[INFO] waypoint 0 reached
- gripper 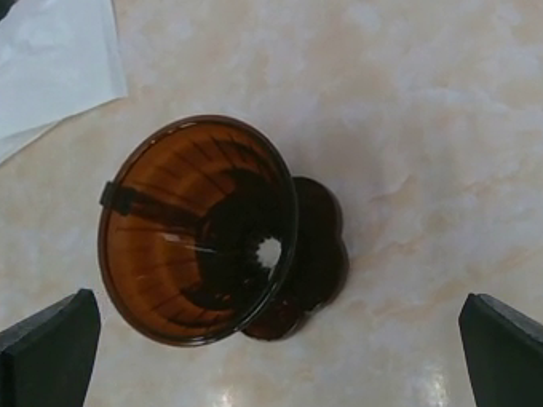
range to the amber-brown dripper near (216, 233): 35.3 cm
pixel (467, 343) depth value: 14.3 cm
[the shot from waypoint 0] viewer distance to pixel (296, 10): 38.4 cm
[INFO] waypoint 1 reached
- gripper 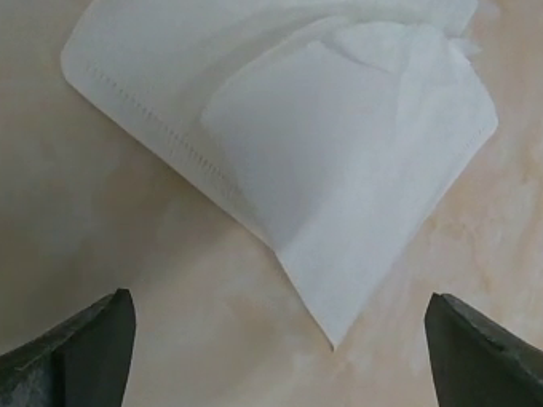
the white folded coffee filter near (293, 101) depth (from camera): 17.9 cm
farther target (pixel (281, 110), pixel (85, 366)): pixel (281, 110)
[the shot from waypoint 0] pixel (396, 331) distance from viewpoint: 31.2 cm
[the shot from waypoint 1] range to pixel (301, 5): 17.1 cm
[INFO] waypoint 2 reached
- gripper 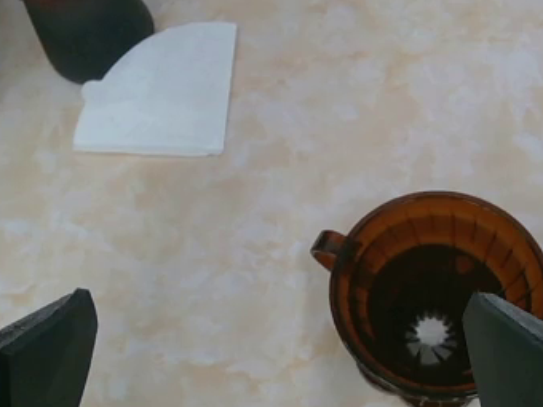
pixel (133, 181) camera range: 45.8 cm
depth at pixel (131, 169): 46.3 cm
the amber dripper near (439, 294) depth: 36.6 cm
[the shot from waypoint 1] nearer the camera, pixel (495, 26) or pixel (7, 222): pixel (7, 222)
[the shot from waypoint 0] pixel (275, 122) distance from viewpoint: 37.3 cm
